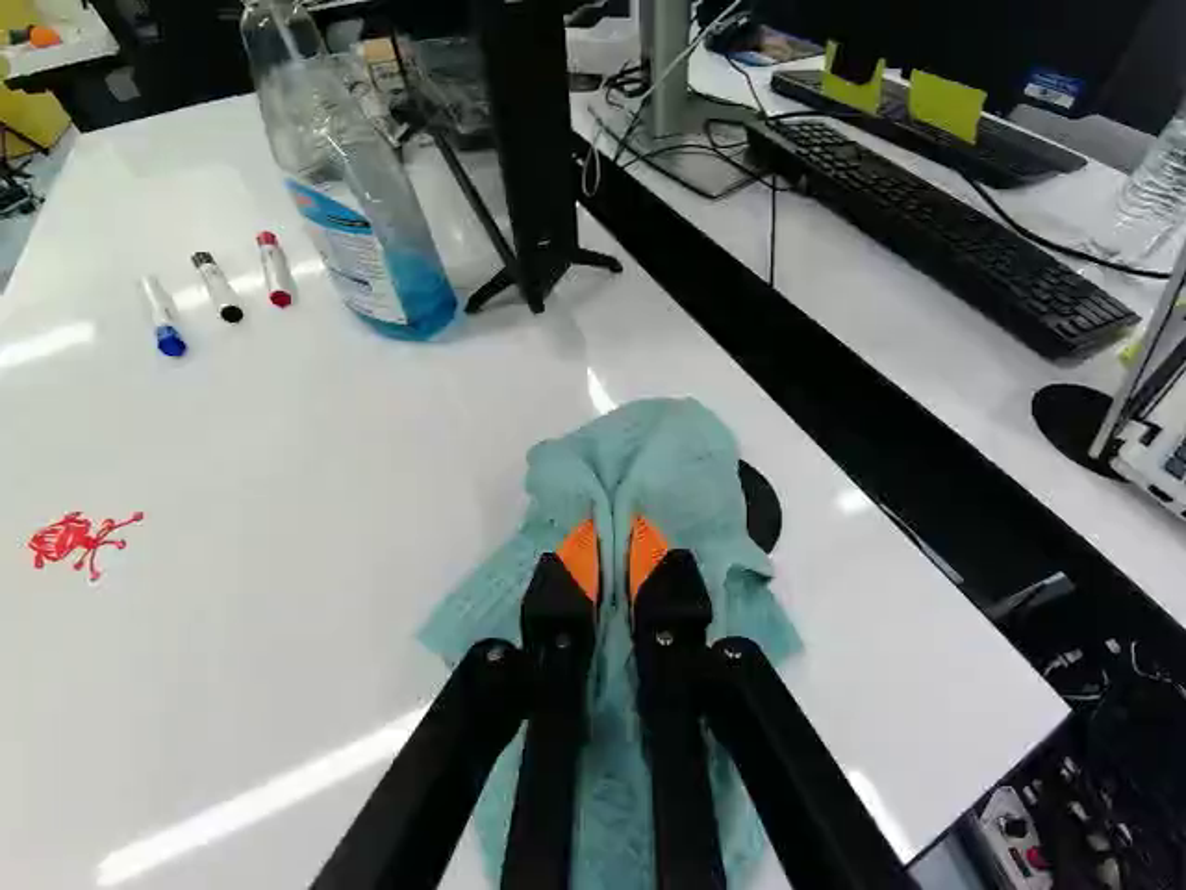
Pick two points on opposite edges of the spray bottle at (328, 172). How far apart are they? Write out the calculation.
Actual size ≈ 7.7 cm
Opposite edges: (285, 190), (392, 148)
Size in the image = √((392 − 285)² + (190 − 148)²) = 115 px
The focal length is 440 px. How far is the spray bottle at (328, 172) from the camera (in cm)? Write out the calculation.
Distance = focal length × actual size / size in the image = 440 × 7.7 / 115 = 29.5 cm
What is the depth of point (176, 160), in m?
0.590
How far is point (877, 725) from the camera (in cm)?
21.7
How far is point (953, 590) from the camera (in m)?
0.256
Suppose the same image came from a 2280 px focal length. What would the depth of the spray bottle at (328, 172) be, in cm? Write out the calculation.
Distance = focal length × actual size / size in the image = 2280 × 7.7 / 115 = 152.7 cm
